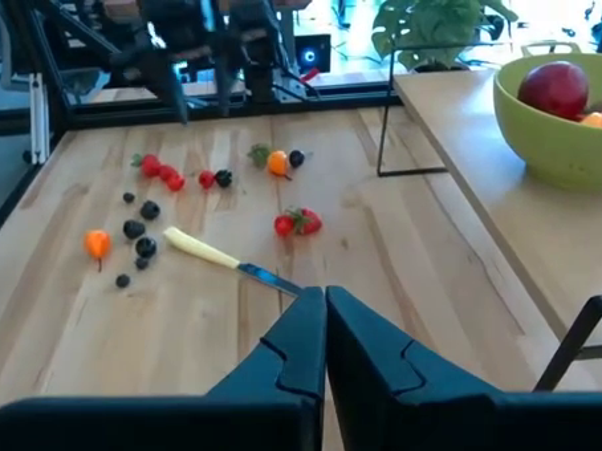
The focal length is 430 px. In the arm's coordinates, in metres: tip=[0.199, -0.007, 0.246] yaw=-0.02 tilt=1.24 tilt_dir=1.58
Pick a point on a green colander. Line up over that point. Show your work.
Green colander: pixel (582, 158)
Going straight down, the gripper lands: below the image
Gap right in the image ≈ 0.179 m
Gap up in the image ≈ 0.180 m
Image right, in the arm's axes = (cos(yaw), sin(yaw)) = (cos(-0.02), sin(-0.02)) = (1.000, -0.020)
Image up, in the arm's axes = (-sin(yaw), cos(yaw)) = (0.020, 1.000)
Move = gap right × image right + gap up × image up = 0.179 × (1.000, -0.020) + 0.180 × (0.020, 1.000) = (0.183, 0.176) m
New position = tip + move = (0.199, -0.007) + (0.183, 0.176) = (0.382, 0.169) m
Length of the move = √(0.183² + 0.176²) = 0.254 m
Already lined up (within 0.02 m)? 0.254 ≥ 0.02, so no
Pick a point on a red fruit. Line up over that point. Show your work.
Red fruit: pixel (553, 86)
Going straight down, the gripper lands: below the image
Gap right in the image ≈ 0.180 m
Gap up in the image ≈ 0.238 m
Image right, in the arm's axes = (cos(yaw), sin(yaw)) = (cos(-0.02), sin(-0.02)) = (1.000, -0.020)
Image up, in the arm's axes = (-sin(yaw), cos(yaw)) = (0.020, 1.000)
Move = gap right × image right + gap up × image up = 0.180 × (1.000, -0.020) + 0.238 × (0.020, 1.000) = (0.185, 0.234) m
New position = tip + move = (0.199, -0.007) + (0.185, 0.234) = (0.384, 0.227) m
Length of the move = √(0.185² + 0.234²) = 0.298 m
Already lined up (within 0.02 m)? 0.298 ≥ 0.02, so no
